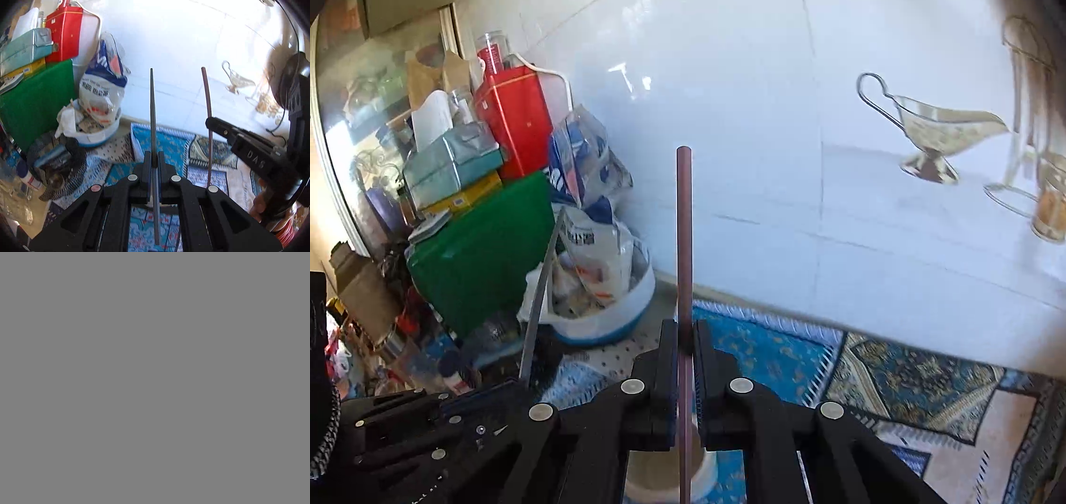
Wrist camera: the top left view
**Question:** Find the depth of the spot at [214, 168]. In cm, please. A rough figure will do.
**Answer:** 37 centimeters

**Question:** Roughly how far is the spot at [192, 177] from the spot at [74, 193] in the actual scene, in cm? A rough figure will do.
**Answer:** 35 centimeters

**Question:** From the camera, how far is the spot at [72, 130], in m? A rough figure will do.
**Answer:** 0.25 meters

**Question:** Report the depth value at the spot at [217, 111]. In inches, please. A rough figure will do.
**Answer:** 13 inches

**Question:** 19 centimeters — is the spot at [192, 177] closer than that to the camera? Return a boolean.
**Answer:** false

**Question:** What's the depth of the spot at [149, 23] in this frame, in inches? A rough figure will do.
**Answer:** 9 inches

